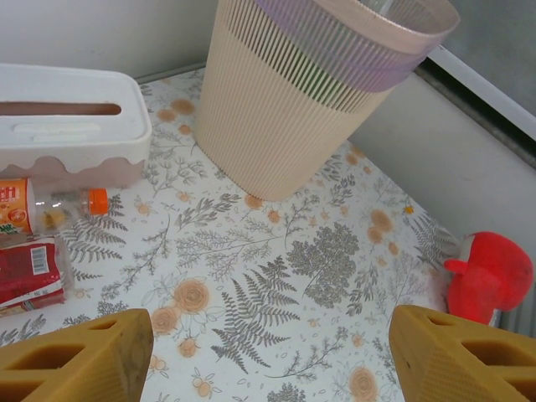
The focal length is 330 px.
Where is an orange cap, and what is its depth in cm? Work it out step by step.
Position in the image: (97, 194)
Edges: (98, 188), (98, 213)
Size in pixels = 213 - 188 = 25 px
Real size ≈ 2.8 cm
Distance from the camera = focal length · real size / size in pixels = 330 · 2.8 / 25 = 37.0 cm
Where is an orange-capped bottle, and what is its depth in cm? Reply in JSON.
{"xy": [39, 205], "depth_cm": 33.5}
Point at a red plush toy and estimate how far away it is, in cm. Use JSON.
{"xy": [494, 271], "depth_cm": 51.6}
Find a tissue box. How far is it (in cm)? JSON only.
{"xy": [75, 125], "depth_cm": 35.4}
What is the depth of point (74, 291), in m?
0.342
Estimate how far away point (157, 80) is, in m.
0.576
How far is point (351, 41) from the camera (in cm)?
29.4
